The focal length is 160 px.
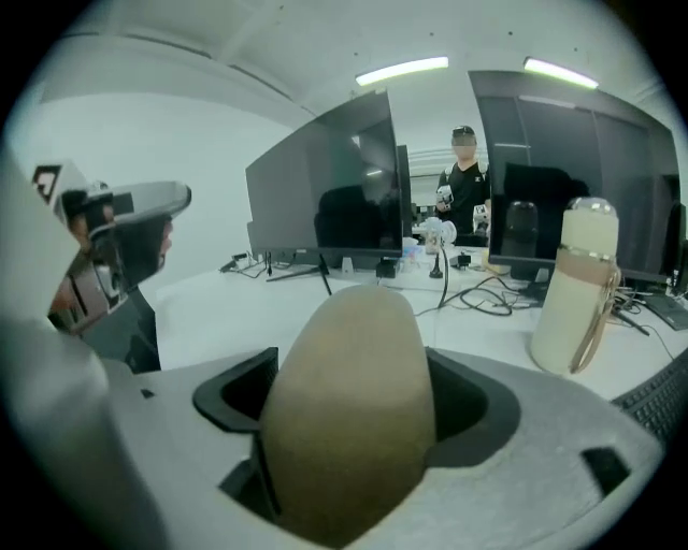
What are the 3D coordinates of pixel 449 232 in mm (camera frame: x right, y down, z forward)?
(651, -244, 896)

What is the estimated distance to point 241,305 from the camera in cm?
40.4

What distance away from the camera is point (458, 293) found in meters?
0.355

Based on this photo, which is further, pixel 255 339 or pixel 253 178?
pixel 253 178

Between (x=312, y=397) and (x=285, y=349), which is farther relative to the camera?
(x=285, y=349)

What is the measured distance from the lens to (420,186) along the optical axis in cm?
286.2

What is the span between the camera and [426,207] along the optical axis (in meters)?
2.925

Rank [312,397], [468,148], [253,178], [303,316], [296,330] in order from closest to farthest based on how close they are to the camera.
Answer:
[312,397], [296,330], [303,316], [253,178], [468,148]

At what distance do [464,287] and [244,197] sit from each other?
2131 millimetres

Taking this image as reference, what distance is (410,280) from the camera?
0.431 metres

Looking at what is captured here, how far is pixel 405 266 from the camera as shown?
56.5 cm

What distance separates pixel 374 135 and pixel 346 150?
0.241 ft

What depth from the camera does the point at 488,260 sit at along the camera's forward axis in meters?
0.246

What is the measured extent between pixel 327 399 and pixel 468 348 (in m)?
0.253

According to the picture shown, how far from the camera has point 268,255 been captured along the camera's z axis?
66.3 cm

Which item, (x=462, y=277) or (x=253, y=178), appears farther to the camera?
(x=253, y=178)

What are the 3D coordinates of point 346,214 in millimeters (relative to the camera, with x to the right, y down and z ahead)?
(3, -141, 384)

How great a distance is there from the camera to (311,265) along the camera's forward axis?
0.744m

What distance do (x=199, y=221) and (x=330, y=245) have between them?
5.425 feet

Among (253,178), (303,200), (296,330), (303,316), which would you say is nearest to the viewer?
(296,330)

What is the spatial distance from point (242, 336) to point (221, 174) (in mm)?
1947

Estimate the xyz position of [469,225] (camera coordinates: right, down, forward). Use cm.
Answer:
(89.4, -33.7, 98.3)

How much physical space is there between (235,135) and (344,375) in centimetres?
247.5
